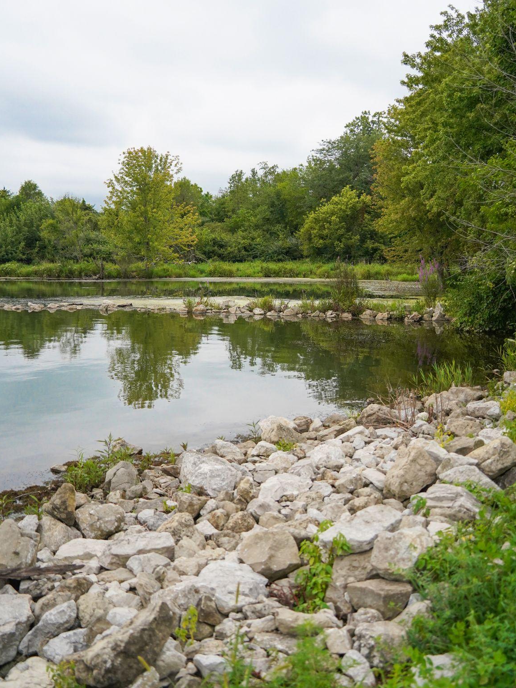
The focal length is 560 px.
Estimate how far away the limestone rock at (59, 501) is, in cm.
437.1
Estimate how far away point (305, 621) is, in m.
2.67
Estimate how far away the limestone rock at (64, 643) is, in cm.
281.4
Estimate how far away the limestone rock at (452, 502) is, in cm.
334.4
